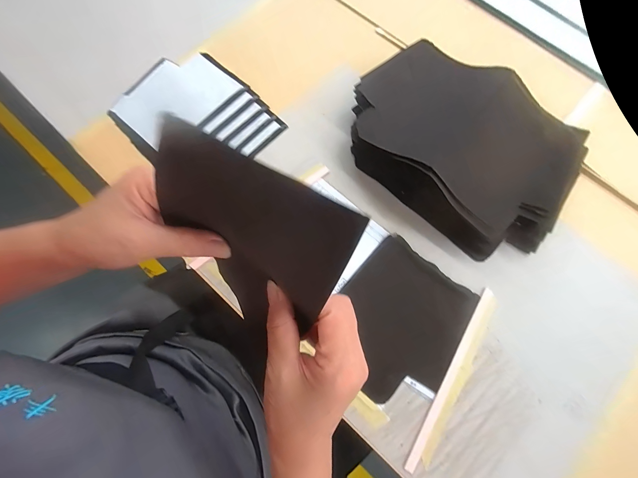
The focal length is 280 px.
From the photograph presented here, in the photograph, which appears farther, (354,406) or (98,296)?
(98,296)

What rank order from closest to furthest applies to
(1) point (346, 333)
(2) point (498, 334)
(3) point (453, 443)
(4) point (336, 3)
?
(1) point (346, 333) → (3) point (453, 443) → (2) point (498, 334) → (4) point (336, 3)

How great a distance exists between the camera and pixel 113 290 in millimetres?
462

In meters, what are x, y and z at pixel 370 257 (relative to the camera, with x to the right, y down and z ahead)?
(0.065, 0.023, 0.356)

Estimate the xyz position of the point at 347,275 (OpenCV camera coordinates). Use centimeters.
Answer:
(3.6, 4.6, 35.3)

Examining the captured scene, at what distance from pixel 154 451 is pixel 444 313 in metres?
0.304

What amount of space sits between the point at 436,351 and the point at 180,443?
0.267 meters

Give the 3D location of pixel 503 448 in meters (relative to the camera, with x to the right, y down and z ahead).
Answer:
(0.198, 0.226, 0.305)

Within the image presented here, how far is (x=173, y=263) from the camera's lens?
53.4cm

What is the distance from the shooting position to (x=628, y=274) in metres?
0.350

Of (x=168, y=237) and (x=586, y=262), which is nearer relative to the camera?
(x=168, y=237)

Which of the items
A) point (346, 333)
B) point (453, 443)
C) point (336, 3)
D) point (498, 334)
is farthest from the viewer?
point (336, 3)

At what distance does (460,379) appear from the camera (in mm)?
321

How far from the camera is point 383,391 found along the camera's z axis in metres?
0.316

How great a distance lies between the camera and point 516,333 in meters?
0.338

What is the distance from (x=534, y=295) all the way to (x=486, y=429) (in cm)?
16.6

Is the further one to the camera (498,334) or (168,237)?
(498,334)

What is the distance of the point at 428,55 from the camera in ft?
1.208

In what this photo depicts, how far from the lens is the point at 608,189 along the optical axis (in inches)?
14.64

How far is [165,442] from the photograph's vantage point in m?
0.224

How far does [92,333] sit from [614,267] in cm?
67.9

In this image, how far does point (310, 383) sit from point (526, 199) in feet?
1.035

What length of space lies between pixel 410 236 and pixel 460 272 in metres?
0.074
